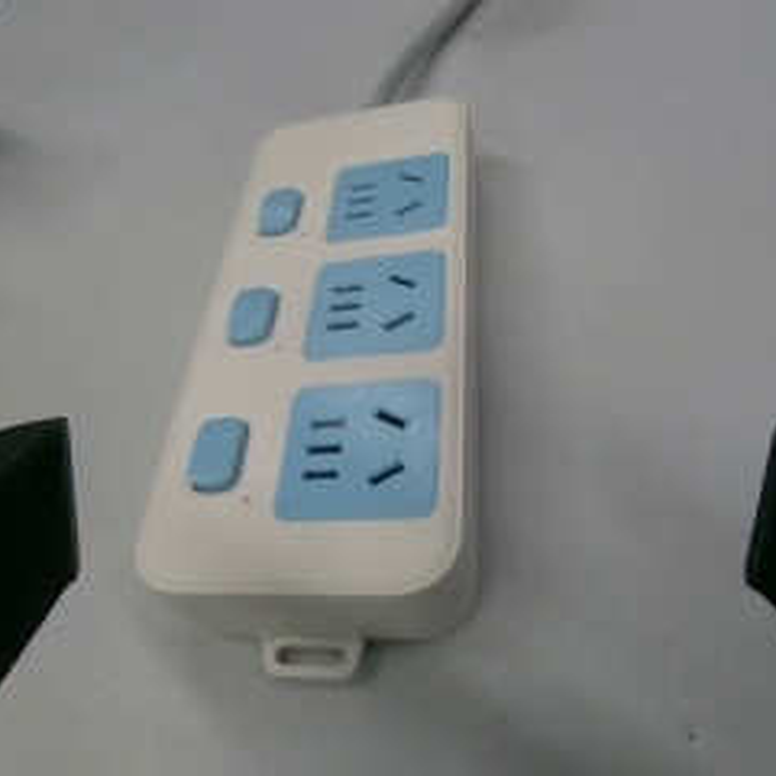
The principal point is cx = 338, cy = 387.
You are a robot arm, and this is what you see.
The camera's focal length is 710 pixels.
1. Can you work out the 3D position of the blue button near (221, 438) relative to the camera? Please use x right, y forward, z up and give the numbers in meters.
-0.027, 0.163, -0.012
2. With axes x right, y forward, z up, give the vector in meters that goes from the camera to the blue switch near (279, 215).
-0.017, 0.208, 0.051
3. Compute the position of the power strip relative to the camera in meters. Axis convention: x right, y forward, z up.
-0.006, 0.142, -0.028
